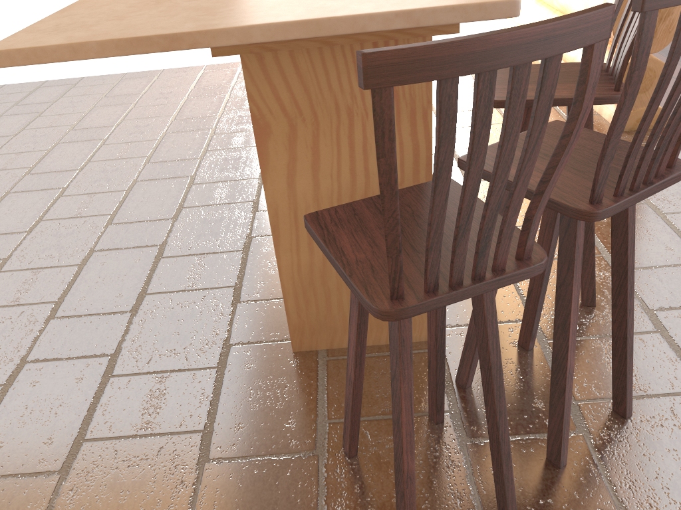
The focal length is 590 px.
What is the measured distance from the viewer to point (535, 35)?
0.80m

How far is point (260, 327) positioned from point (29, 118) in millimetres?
3776

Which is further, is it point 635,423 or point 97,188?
point 97,188

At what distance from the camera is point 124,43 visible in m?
1.29

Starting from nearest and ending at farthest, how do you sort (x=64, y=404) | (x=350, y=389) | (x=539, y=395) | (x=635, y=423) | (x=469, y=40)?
(x=469, y=40) < (x=350, y=389) < (x=635, y=423) < (x=539, y=395) < (x=64, y=404)

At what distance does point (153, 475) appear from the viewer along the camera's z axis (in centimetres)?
183

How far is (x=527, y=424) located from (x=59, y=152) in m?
3.77

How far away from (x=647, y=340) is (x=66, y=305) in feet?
7.86

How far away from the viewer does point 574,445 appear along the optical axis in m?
1.79

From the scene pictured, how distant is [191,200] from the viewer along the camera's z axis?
342 cm

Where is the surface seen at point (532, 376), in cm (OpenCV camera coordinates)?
(66, 42, 204)

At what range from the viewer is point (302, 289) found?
2092 mm

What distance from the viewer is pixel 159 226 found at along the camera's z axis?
3.19 metres

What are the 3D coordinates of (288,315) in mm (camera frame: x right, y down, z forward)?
(-191, 220, 2152)

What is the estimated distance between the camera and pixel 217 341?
92.2 inches

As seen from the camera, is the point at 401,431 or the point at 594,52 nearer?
the point at 594,52

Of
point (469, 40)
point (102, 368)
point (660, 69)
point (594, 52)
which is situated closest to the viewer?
point (469, 40)

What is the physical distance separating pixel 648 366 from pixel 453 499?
2.87ft

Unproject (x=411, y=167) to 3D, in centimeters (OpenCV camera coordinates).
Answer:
(22, -28, 184)

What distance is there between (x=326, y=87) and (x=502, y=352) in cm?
114

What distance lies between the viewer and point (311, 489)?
174cm

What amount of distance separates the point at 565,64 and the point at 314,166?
1051mm

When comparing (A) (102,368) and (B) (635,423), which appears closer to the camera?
(B) (635,423)
